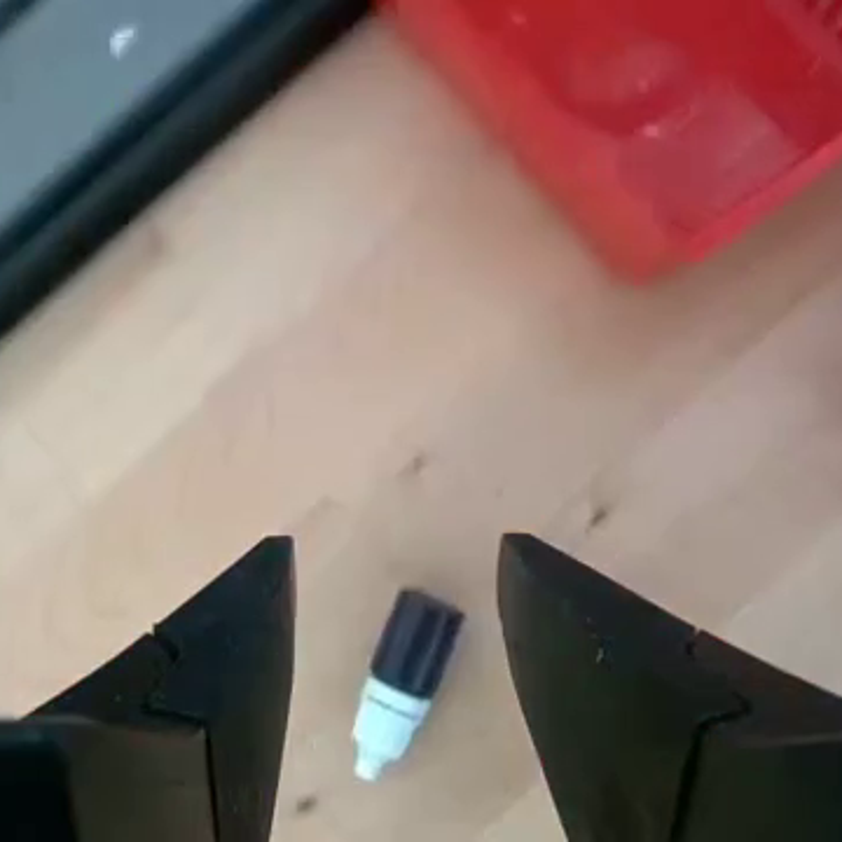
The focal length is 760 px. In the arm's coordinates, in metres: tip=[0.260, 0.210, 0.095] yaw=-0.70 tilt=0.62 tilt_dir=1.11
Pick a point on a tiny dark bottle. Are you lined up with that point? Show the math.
Tiny dark bottle: pixel (403, 679)
Where the gripper would land if lowered straight down: (422, 589)
Gap right in the picture ≈ -0.005 m
Gap up in the picture ≈ -0.022 m
Picture right, in the arm's axes = (cos(yaw), sin(yaw)) = (cos(-0.70), sin(-0.70)) = (0.765, -0.644)
Picture up, in the arm's axes = (-sin(yaw), cos(yaw)) = (0.644, 0.765)
Move = gap right * picture right + gap up * picture up = -0.005 * (0.765, -0.644) + (-0.022) * (0.644, 0.765) = (-0.018, -0.014) m
Target = tip + move = (0.260, 0.210) + (-0.018, -0.014) = (0.242, 0.196) m
Length of the move = sqrt((-0.018)^2 + (-0.014)^2) = 0.023 m
Lined up (within 0.02 m)? 0.023 >= 0.02, so no
